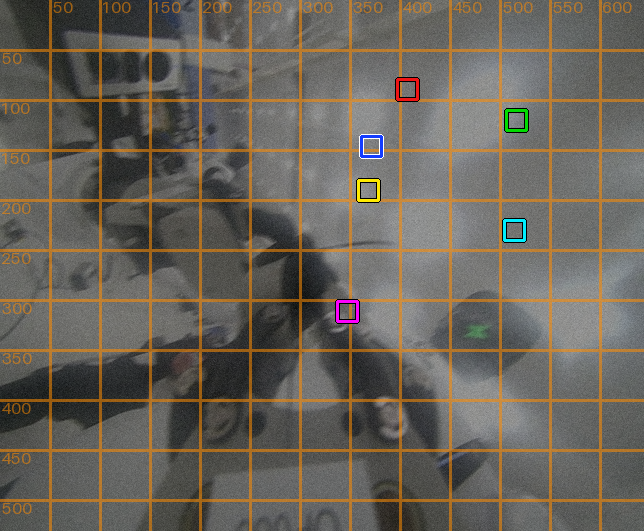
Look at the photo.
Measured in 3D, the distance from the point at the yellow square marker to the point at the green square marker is 7.4 ft.
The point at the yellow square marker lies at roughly 15.0 ft from the camera.
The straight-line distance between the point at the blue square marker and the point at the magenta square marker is 16.4 ft.
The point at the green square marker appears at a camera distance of 9.4 ft.
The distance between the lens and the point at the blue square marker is 14.3 ft.
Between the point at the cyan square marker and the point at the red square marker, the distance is 9.3 ft.
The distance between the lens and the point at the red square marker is 12.4 ft.
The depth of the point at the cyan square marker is 9.6 ft.
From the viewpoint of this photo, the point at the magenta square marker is 0.3 ft away.
